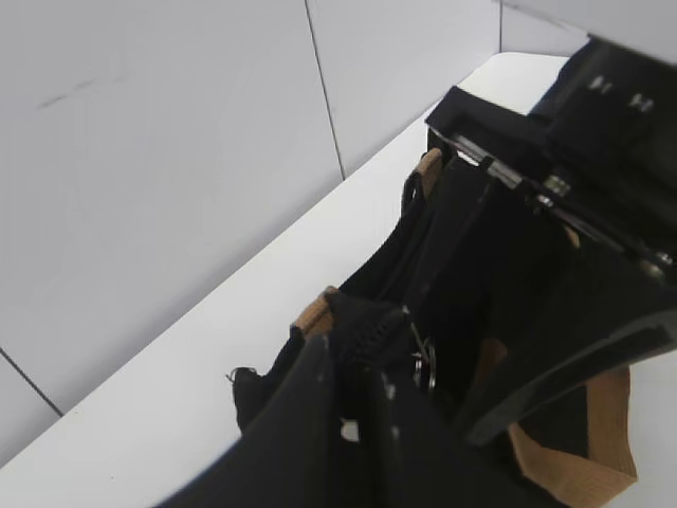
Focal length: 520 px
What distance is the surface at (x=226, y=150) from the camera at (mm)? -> 496 mm
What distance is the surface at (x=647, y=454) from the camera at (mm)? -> 318 mm
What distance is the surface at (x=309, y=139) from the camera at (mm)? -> 575 mm
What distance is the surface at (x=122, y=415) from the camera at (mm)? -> 396 mm
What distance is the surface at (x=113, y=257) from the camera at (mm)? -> 445 mm
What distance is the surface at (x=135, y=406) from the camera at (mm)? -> 401 mm
